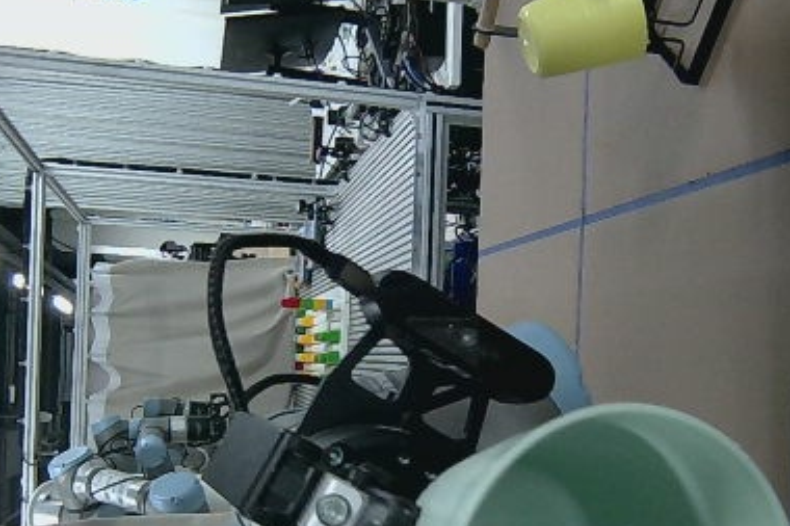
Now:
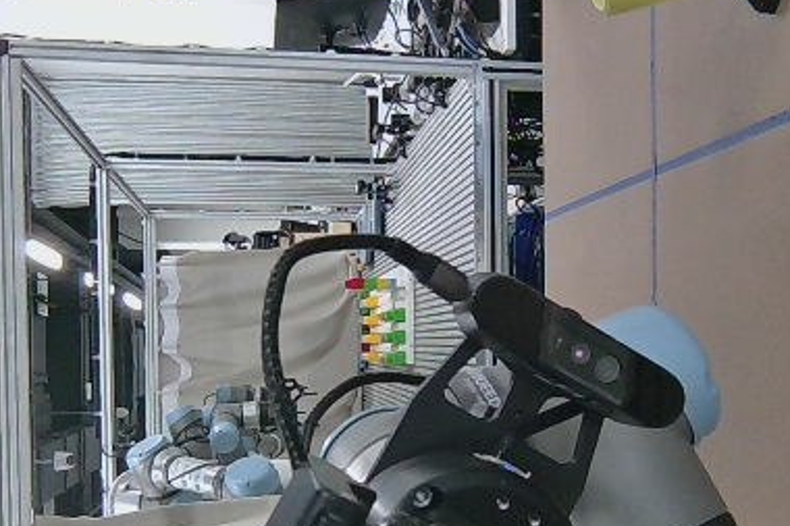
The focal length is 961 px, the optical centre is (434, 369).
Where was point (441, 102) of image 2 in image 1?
[385, 131]
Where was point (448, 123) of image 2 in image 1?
[390, 151]
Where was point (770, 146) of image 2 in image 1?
[688, 208]
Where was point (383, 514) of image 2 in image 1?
moved
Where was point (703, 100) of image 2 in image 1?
[630, 158]
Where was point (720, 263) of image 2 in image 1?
[639, 313]
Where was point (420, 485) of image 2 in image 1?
moved
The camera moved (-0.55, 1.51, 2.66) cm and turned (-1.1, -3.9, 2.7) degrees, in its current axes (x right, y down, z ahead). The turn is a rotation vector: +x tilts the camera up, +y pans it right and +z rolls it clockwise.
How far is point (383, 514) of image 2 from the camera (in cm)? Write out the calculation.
Same point in image 1: it moved, so can't triangulate
Depth ≈ 32.5 cm
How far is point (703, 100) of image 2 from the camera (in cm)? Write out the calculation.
Same point in image 1: (630, 158)
Lens distortion: small
Without the rotation = (630, 158) rotated by (1.1, 3.9, -2.7) degrees = (689, 124)
Disparity in y = 124 − 100 = 24 px
Pixels from centre = 124 − 369 = -245 px
Depth = (focal length × move down − pixels from centre × move ahead) ÷ disparity = (961 × 1.51 − (-245) × 2.66) ÷ 24 = (1451.11 − (-651.7)) ÷ 24 = 2102.81 ÷ 24 = 87.6 cm
